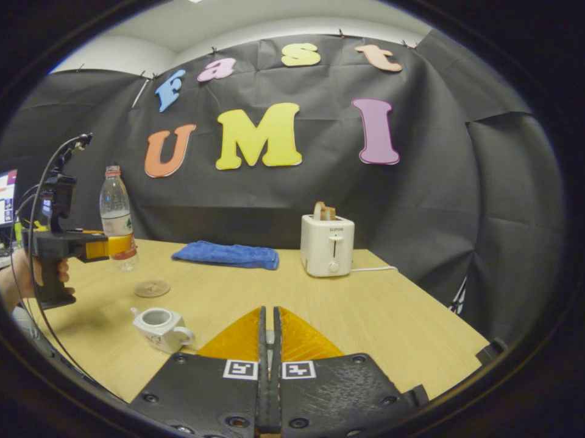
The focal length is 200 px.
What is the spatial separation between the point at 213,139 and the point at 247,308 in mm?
774

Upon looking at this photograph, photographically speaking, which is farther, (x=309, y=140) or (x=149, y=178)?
(x=149, y=178)

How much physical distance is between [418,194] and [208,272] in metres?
0.784

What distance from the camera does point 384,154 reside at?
1.998ft

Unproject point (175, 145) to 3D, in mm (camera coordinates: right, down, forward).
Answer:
(-567, -422, 767)

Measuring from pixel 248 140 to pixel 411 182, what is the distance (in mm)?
665

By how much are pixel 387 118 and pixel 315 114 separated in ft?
0.937

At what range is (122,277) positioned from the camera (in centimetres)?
36.1

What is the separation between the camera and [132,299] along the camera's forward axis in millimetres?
277

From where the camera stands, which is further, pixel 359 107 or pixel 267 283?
pixel 359 107

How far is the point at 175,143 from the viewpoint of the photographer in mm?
767

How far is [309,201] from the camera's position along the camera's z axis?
70.5 cm

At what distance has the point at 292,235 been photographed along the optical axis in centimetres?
73.9

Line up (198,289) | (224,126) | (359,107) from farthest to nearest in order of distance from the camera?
1. (224,126)
2. (359,107)
3. (198,289)

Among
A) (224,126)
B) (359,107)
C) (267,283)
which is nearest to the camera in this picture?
(267,283)

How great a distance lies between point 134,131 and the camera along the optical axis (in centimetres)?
76.8

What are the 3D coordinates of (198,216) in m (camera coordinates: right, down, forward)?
(-0.398, -0.012, 0.760)

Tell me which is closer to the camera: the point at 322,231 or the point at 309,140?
the point at 322,231

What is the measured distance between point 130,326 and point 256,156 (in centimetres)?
73.4

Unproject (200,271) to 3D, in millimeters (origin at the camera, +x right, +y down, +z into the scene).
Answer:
(-263, 174, 497)

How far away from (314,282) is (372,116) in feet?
2.212

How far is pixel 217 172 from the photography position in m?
0.747

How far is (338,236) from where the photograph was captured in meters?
0.484
